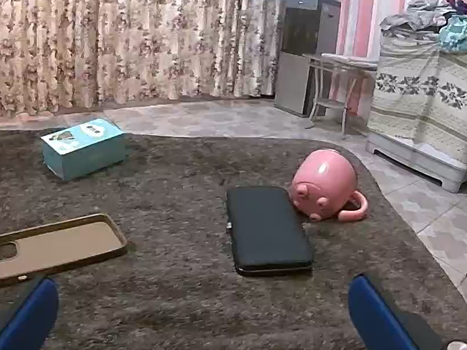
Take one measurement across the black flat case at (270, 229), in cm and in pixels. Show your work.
Actual size ≈ 8.2 cm
Opposite edges: (229, 233), (302, 226)
Size in pixels = √((302 − 229)² + (233 − 226)²) = 73 px
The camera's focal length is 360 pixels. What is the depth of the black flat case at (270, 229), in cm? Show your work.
Depth = focal length × actual size / size in pixels = 360 × 8.2 / 73 = 40.4 cm
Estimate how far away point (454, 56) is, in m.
1.50
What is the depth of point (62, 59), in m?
2.23
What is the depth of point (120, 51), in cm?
242.9
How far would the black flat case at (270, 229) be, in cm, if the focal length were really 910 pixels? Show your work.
Depth = focal length × actual size / size in pixels = 910 × 8.2 / 73 = 102.2 cm
